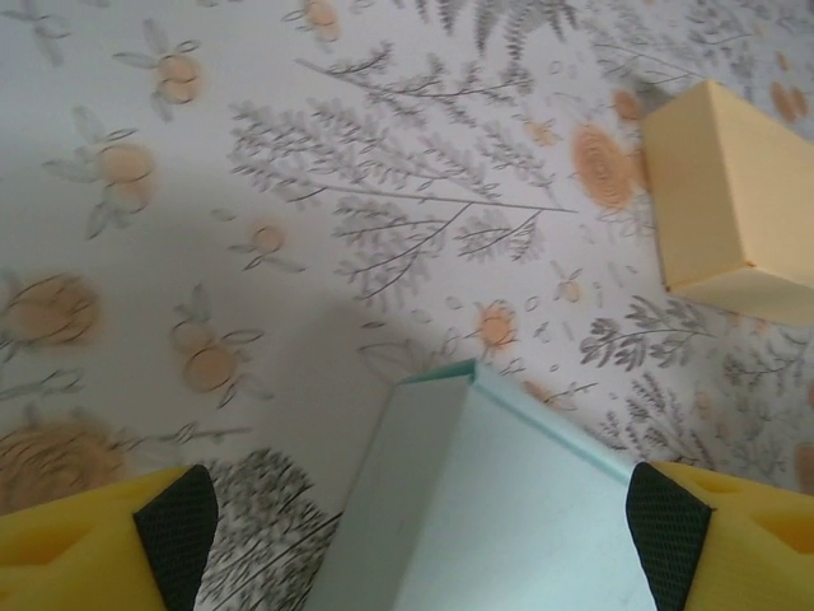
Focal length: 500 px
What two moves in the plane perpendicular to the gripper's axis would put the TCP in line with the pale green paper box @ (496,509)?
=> Translate 1.9 cm to the right and 2.4 cm down.
